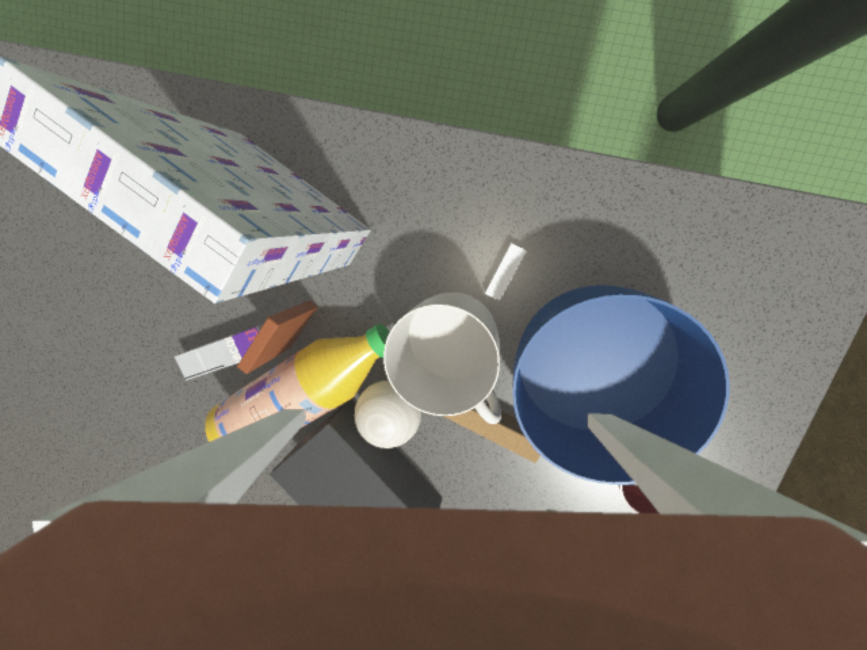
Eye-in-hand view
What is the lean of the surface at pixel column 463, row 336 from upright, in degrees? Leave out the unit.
90
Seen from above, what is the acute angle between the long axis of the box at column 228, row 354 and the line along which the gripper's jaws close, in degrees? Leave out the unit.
20
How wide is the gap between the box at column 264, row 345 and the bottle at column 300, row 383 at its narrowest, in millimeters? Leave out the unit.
8
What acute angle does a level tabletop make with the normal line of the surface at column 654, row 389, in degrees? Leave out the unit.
90
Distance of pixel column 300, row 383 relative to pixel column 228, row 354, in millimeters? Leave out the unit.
114
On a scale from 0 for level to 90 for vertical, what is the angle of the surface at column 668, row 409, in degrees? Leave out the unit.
84
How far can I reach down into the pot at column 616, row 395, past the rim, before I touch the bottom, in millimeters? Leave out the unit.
80
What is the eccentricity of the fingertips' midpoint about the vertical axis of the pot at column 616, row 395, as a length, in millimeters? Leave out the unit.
127
